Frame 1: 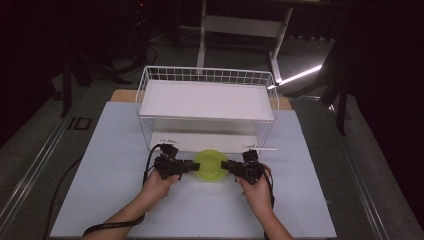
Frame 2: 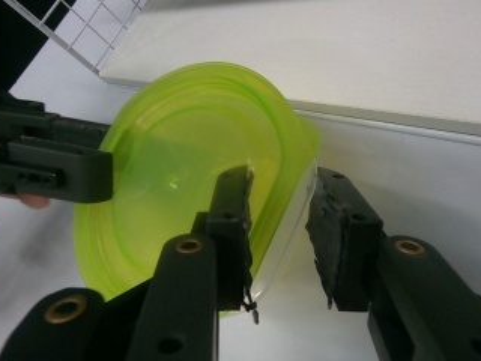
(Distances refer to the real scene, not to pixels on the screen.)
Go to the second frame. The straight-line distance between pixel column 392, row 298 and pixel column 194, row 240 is 4.3 centimetres.
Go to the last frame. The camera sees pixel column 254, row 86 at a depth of 11.4 centimetres.
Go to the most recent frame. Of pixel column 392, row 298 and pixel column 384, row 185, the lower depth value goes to pixel column 392, row 298.
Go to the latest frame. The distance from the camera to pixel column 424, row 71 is 15.0 centimetres.
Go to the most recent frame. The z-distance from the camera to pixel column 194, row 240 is 7.5 centimetres.
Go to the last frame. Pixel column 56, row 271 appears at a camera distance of 23.5 centimetres.
